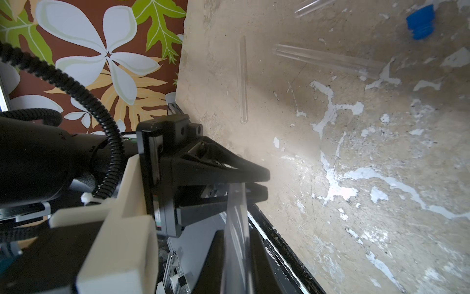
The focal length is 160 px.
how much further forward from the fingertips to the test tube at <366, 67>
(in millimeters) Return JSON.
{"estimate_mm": 134}
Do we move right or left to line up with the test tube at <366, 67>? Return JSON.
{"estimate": "right"}
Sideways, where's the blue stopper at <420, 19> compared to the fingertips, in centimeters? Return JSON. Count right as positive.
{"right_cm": 15.7}
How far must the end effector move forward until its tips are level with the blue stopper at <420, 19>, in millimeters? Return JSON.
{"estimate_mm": 108}
